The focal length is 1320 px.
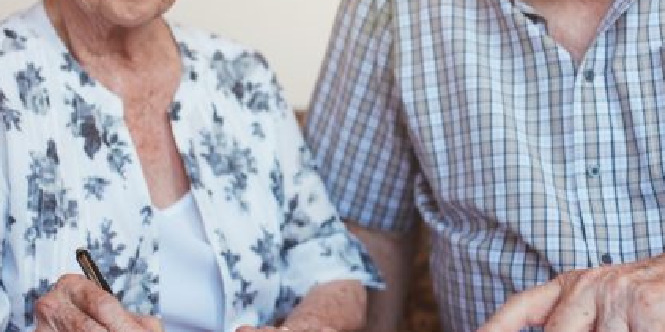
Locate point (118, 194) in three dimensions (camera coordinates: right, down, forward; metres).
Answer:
(-0.27, 0.04, 1.72)

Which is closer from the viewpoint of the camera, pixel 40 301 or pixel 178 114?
pixel 40 301

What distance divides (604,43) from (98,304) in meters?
0.82

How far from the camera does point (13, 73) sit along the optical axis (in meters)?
1.70

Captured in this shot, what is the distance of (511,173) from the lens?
1.77 metres

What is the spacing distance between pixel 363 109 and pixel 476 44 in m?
0.22

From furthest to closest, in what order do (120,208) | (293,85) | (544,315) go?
(293,85) > (120,208) > (544,315)

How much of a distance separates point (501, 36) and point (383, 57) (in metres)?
0.20

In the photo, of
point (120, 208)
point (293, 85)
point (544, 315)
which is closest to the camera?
point (544, 315)

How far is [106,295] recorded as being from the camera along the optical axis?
4.27 feet

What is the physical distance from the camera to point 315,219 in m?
1.93

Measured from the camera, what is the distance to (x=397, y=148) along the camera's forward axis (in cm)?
198

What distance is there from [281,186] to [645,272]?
759 millimetres

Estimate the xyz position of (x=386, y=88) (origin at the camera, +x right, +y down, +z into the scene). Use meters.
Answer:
(0.08, -0.12, 1.97)

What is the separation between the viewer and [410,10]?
1.92m

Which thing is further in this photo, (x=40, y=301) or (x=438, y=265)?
(x=438, y=265)

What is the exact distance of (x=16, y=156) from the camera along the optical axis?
1641mm

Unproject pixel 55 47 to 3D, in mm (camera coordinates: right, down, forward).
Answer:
(-362, -155, 1767)

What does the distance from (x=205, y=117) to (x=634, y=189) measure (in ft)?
1.97

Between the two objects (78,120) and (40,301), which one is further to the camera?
(78,120)

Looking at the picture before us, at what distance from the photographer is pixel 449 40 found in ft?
6.13

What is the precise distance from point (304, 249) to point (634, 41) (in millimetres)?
549

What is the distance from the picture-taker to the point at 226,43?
1984 mm
